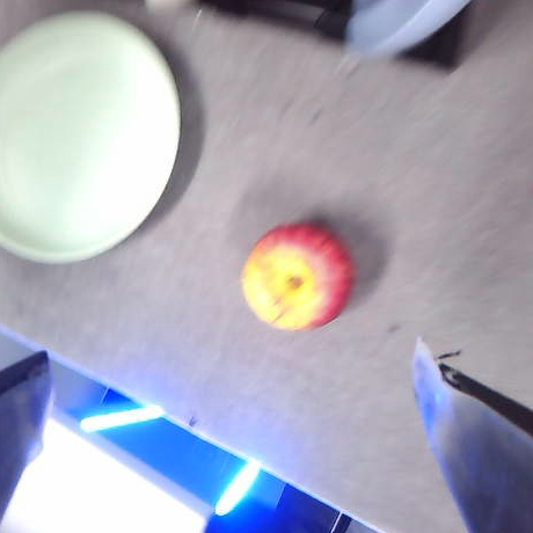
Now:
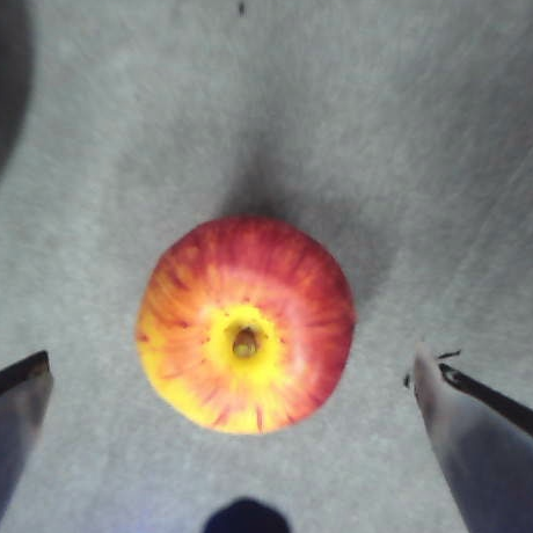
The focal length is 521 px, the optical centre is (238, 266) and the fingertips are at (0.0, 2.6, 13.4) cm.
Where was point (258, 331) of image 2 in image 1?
[301, 276]
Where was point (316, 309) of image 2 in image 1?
[330, 267]
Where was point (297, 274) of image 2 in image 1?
[321, 248]
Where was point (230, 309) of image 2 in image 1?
[287, 263]
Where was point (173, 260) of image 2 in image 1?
[263, 240]
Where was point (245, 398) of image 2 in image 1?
[290, 309]
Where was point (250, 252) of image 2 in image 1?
[301, 236]
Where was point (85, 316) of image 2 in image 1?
[216, 275]
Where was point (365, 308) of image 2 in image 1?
[372, 285]
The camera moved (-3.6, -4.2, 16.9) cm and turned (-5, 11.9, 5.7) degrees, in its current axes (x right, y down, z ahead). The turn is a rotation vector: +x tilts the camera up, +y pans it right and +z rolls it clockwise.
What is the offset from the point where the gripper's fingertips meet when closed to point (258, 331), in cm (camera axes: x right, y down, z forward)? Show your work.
Match in image 1: (301, 276)
Lens distortion: small
With the camera's turn undone = (301, 276) rotated by (5, -11.9, -5.7) degrees = (191, 230)
Disparity in y = 230 - 331 = -101 px
Pixels from centre = 230 - 266 = -36 px
Depth = (focal length * move down - pixels from centre * move ahead) / disparity = (521 * (-4.2) - (-36) * 16.9) / (-101) = (-2188.2 - (-608.4)) / (-101) = -1579.8 / (-101) = 15.6 cm
Right of the camera = (x - centre x) * depth / focal length = (258 - 238) * 15.6 / 521 = 0.6 cm
Down from the camera = (y - centre y) * depth / focal length = (331 - 266) * 15.6 / 521 = 1.9 cm
Offset = (right, down, depth) - fingertips = (0.6, 1.9, 15.6) - (0.0, 2.6, 13.4) = (0.6, -0.7, 2.2) cm
Is that point where the fingertips would close? no
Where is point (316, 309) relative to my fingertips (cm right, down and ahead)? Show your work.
Match in image 1: (330, 267)
Lens distortion: small
With the camera's turn undone = (330, 267) rotated by (5, -11.9, -5.7) degrees = (218, 218)
Disparity in x = 218 - 316 = -98 px
Pixels from centre = 218 - 238 = -20 px
Depth = (focal length * move right - pixels from centre * move ahead) / disparity = (521 * (-3.6) - (-20) * 16.9) / (-98) = (-1875.6 - (-338)) / (-98) = -1537.6 / (-98) = 15.7 cm
Right of the camera = (x - centre x) * depth / focal length = (316 - 238) * 15.7 / 521 = 2.4 cm
Down from the camera = (y - centre y) * depth / focal length = (309 - 266) * 15.7 / 521 = 1.3 cm
Offset = (right, down, depth) - fingertips = (2.4, 1.3, 15.7) - (0.0, 2.6, 13.4) = (2.4, -1.3, 2.3) cm
Is that point where the fingertips would close? no
